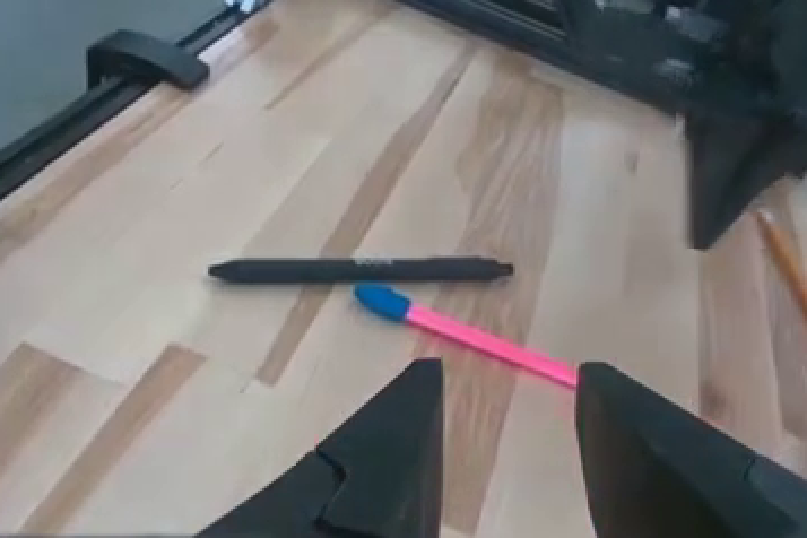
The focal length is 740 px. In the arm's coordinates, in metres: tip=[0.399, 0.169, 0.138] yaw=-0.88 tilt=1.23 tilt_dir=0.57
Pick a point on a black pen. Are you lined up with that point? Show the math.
Black pen: pixel (267, 270)
Spot straight below the gripper: below the image
Gap right in the image ≈ -0.043 m
Gap up in the image ≈ 0.166 m
Image right, in the arm's axes = (cos(yaw), sin(yaw)) = (cos(-0.88), sin(-0.88)) = (0.637, -0.771)
Image up, in the arm's axes = (-sin(yaw), cos(yaw)) = (0.771, 0.637)
Move = gap right · image right + gap up · image up = -0.043 · (0.637, -0.771) + 0.166 · (0.771, 0.637) = (0.101, 0.139) m
Target = tip + move = (0.399, 0.169) + (0.101, 0.139) = (0.500, 0.308) m
Length of the move = √(0.101² + 0.139²) = 0.172 m
Lined up (within 0.02 m)? 0.172 ≥ 0.02, so no
